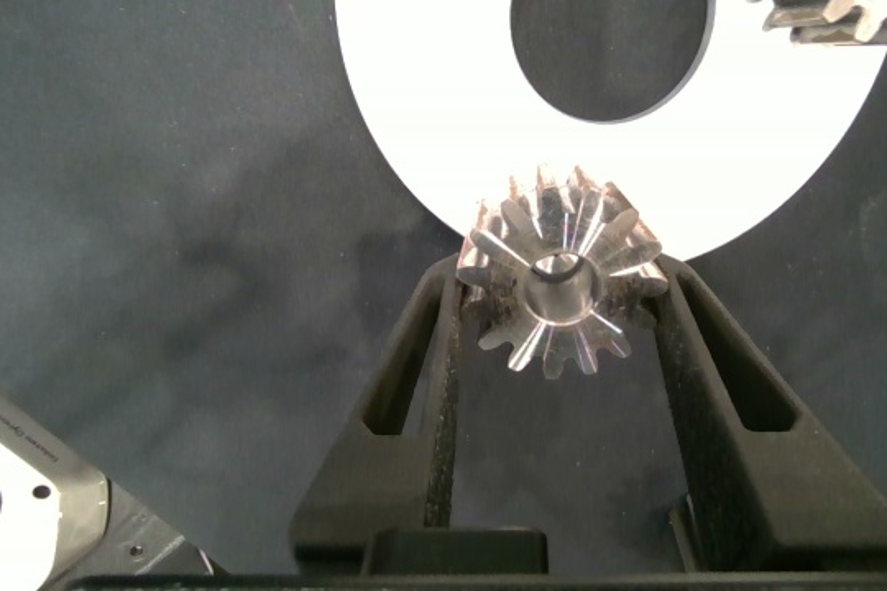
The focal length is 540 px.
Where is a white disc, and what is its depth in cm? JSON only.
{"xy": [416, 99], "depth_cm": 14.4}
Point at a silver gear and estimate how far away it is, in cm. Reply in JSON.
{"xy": [557, 281], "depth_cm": 10.4}
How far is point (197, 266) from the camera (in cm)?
17.2
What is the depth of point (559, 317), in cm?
10.6
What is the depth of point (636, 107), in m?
0.144
